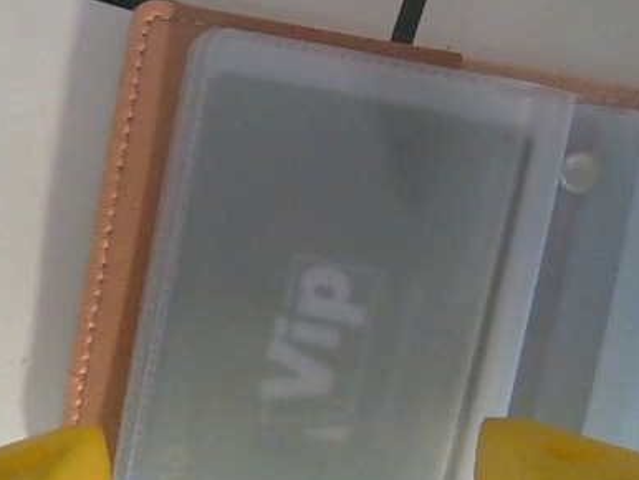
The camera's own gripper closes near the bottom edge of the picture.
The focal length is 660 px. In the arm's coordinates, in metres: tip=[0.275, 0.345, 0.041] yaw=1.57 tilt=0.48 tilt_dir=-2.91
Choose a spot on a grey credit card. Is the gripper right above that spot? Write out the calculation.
Grey credit card: at (325, 343)
Spot straight below the gripper: (301, 416)
Error right in the picture: about 0.004 m
Error up in the picture: about 0.013 m
Picture right, in the arm's axes = (cos(yaw), sin(yaw)) = (cos(1.57), sin(1.57)) = (0.001, 1.000)
Picture up, in the arm's axes = (-sin(yaw), cos(yaw)) = (-1.000, 0.001)
Move = error right * picture right + error up * picture up = 0.004 * (0.001, 1.000) + 0.013 * (-1.000, 0.001) = (-0.013, 0.004) m
New position = tip + move = (0.275, 0.345) + (-0.013, 0.004) = (0.262, 0.349) m
Distance to move = sqrt((-0.013)^2 + 0.004^2) = 0.014 m
Lined up (within 0.02 m)? 0.014 < 0.02, so yes
